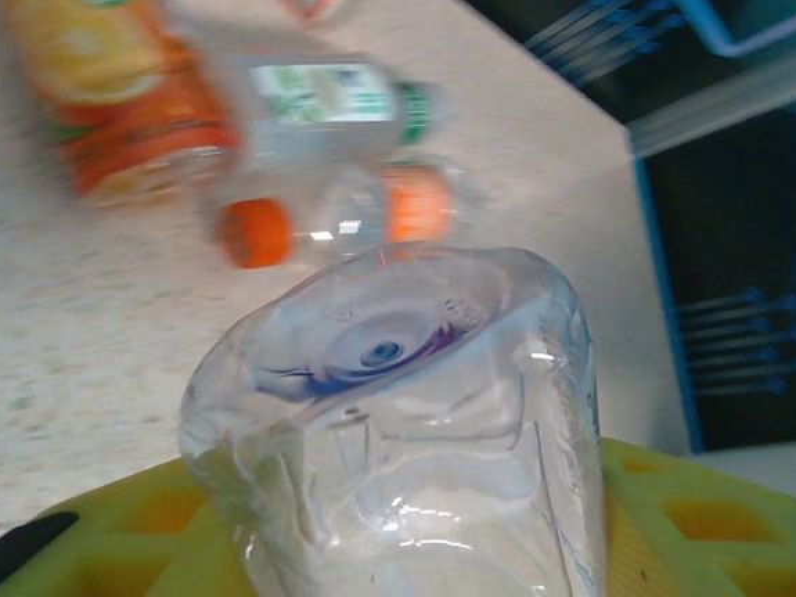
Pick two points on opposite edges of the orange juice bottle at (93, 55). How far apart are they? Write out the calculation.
Actual size ≈ 4.7 cm
Edges: (32, 81), (164, 26)
Size in pixels = √((164 - 32)² + (81 - 26)²) = 143 px
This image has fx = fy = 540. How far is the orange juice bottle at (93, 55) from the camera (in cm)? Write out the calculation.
Distance from the camera = focal length × actual size / size in pixels = 540 × 4.7 / 143 = 17.7 cm
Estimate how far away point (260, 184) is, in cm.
22.9
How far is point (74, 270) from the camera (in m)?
0.207
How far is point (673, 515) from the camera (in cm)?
6.4
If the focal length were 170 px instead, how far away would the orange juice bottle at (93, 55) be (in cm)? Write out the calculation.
Distance from the camera = focal length × actual size / size in pixels = 170 × 4.7 / 143 = 5.6 cm
